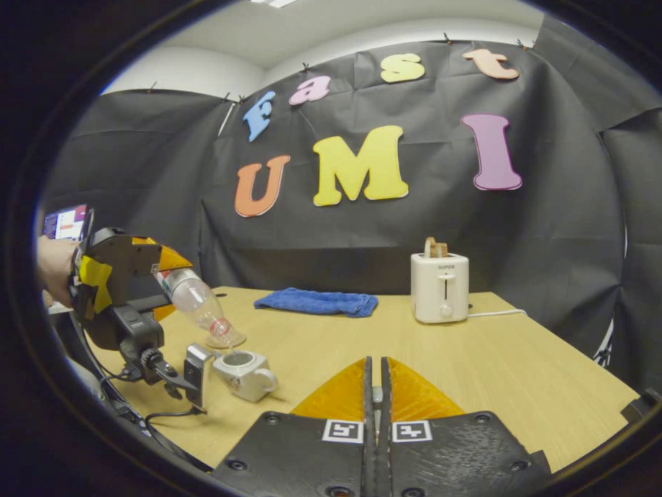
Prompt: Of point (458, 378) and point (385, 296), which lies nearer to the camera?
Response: point (458, 378)

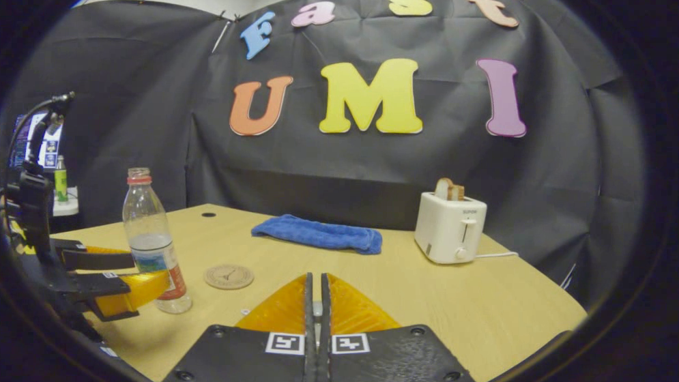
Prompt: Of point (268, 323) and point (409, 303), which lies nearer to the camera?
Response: point (268, 323)

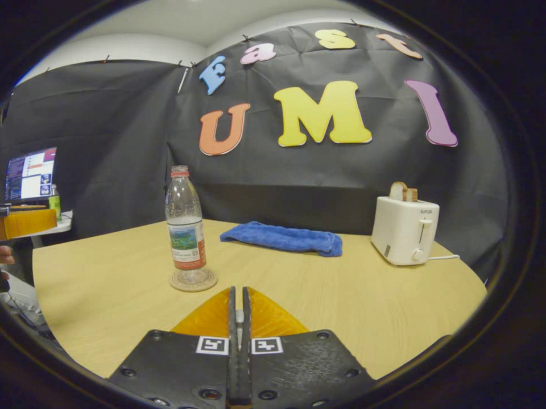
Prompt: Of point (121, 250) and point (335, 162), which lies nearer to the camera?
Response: point (121, 250)

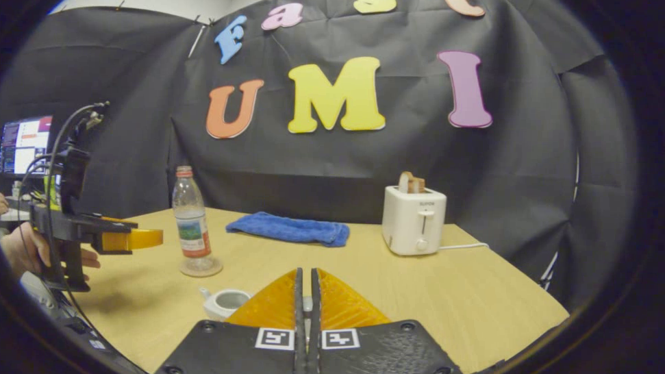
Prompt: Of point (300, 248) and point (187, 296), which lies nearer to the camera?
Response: point (187, 296)

